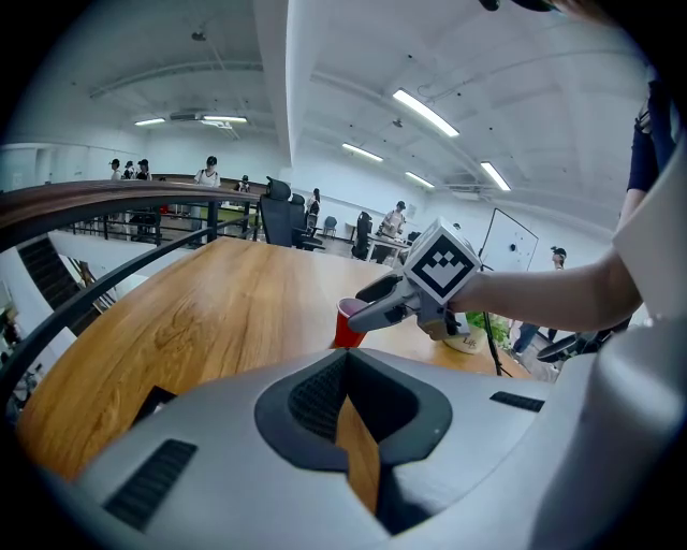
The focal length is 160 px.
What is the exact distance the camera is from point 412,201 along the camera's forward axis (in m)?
5.784

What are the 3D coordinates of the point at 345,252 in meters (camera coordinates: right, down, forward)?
(0.024, -0.516, 4.450)

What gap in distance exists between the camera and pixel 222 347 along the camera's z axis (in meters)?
0.204

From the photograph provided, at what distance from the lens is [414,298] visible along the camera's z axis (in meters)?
0.182

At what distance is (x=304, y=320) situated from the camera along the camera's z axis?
0.332 m

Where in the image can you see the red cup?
(346, 324)

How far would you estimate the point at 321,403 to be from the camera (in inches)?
2.74

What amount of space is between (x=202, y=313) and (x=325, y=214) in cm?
569.1

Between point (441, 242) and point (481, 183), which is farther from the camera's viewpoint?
point (481, 183)

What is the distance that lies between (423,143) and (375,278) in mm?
4879

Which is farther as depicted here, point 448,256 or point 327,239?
point 327,239

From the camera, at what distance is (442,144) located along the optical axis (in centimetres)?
293.9

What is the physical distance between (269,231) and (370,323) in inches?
46.59

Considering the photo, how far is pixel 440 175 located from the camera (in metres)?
4.960

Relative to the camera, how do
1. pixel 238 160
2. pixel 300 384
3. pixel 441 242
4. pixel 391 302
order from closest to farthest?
pixel 300 384 < pixel 441 242 < pixel 391 302 < pixel 238 160

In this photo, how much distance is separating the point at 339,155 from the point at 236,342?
6.228 m

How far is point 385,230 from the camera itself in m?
3.462

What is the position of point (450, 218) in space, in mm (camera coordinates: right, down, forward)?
(3779, -1890, 5024)
